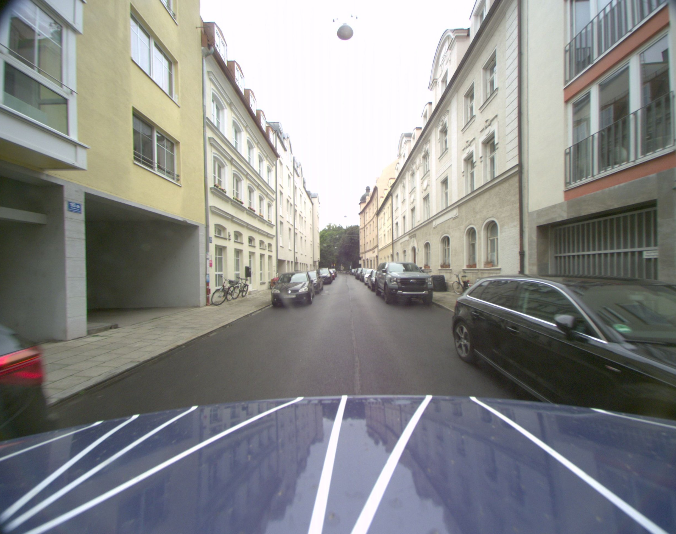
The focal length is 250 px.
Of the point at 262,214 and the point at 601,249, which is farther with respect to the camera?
the point at 262,214

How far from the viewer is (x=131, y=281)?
955 centimetres

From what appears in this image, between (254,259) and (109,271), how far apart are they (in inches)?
280

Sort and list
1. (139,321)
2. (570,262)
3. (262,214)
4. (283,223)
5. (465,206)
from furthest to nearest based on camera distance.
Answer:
(283,223)
(262,214)
(465,206)
(139,321)
(570,262)

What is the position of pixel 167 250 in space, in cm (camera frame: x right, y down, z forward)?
(-638, -62, 957)

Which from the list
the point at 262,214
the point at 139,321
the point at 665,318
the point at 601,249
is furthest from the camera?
the point at 262,214

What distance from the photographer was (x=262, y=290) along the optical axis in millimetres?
16976

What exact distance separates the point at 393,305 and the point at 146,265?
32.2 feet

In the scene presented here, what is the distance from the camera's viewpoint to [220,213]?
11.2 metres

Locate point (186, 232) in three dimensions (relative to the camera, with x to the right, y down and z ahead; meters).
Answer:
(-5.69, -1.29, 9.59)

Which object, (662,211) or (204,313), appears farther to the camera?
(204,313)

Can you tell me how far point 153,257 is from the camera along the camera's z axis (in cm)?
956

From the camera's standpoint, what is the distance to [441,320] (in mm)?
7555

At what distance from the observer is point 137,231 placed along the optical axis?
9.55m

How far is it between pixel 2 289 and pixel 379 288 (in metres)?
11.8

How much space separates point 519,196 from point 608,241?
2975 millimetres

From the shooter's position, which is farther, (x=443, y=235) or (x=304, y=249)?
(x=304, y=249)

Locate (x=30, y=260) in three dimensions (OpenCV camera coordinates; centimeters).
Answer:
(-602, -12, 509)

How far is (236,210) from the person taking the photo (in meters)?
13.2

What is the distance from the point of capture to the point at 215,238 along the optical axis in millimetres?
10991

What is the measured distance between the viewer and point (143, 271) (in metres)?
9.55

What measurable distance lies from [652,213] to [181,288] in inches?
528

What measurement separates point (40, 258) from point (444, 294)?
14369mm
